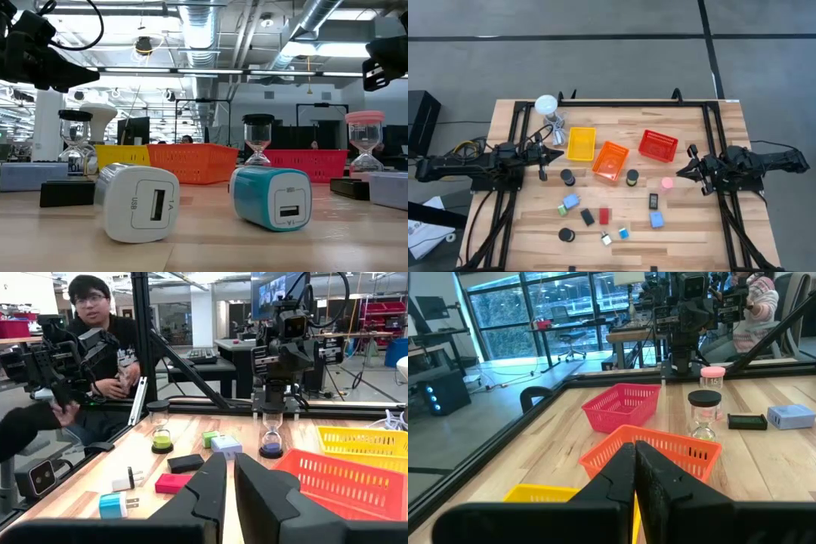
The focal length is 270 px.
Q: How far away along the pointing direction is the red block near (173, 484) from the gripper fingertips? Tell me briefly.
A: About 0.262m.
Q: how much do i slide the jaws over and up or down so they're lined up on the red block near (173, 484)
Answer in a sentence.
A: Jog 0.057m left and 0.188m down.
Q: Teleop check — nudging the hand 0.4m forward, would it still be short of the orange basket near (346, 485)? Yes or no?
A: no
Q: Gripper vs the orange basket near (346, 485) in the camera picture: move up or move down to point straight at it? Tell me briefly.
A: Down in the wrist-cam view.
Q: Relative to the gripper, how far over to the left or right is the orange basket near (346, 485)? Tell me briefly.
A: Just about 0.198m right.
